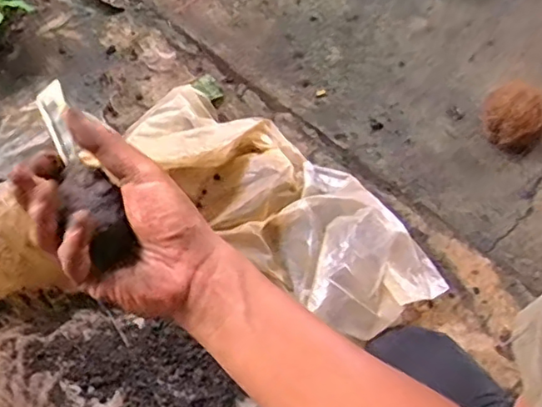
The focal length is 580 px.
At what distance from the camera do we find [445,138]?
0.875 meters

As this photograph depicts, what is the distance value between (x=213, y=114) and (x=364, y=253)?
11.94 inches

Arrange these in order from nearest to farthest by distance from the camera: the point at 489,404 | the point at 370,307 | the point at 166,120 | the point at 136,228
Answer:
the point at 136,228
the point at 489,404
the point at 370,307
the point at 166,120

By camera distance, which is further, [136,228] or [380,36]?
[380,36]

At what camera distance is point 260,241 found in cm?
74.7

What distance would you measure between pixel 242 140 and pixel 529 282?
1.382 feet

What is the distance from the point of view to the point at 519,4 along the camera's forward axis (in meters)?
1.032

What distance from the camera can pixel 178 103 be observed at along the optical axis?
80.0cm

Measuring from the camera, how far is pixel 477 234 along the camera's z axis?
0.803m

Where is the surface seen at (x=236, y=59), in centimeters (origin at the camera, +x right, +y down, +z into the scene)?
(-5.7, -23.2, 94.1)

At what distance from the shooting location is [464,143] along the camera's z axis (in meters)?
0.866

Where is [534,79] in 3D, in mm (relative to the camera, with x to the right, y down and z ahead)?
(417, -196, 945)

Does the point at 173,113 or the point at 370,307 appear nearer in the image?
the point at 370,307

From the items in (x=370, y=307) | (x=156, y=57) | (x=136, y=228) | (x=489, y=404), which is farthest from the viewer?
(x=156, y=57)

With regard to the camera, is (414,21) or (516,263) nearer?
(516,263)

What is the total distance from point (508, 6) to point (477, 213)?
1.447ft

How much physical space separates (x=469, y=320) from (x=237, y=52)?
21.07 inches

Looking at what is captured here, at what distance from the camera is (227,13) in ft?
3.201

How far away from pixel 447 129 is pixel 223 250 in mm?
605

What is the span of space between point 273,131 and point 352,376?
509 millimetres

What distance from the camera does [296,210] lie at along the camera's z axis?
771 mm

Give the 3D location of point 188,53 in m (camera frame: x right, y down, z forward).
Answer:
(-0.134, -0.242, 0.941)

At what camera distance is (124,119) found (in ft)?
2.897
